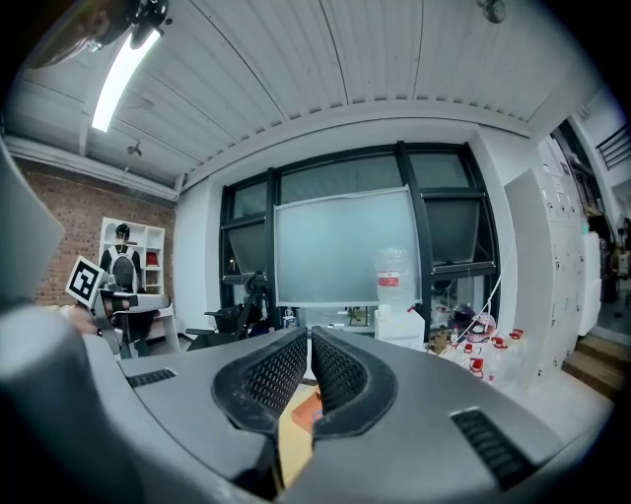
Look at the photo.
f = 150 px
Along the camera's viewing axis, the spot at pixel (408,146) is 1335 millimetres out.
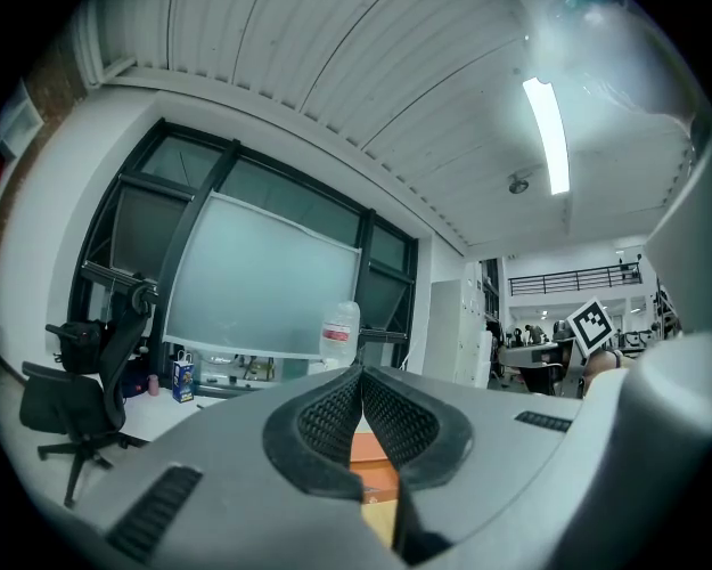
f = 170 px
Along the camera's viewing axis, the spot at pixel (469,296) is 1950 millimetres out.
